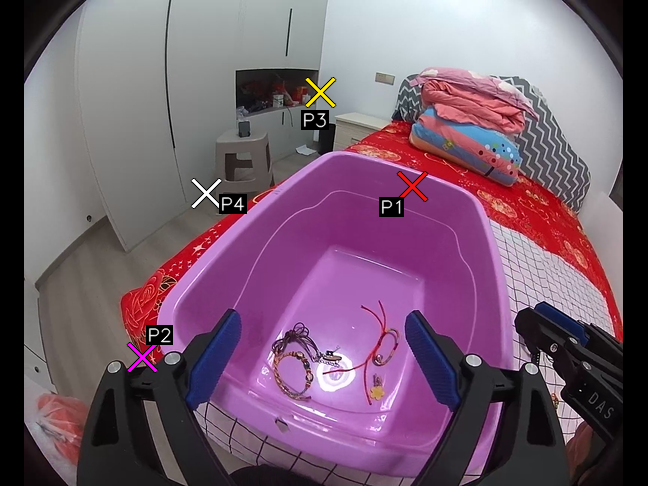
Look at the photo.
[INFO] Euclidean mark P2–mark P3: 2416 millimeters
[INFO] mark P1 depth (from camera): 328 millimeters
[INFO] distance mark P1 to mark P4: 1463 millimeters
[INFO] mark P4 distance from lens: 1402 millimeters
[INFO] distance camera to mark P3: 1900 millimeters
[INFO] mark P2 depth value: 300 millimeters
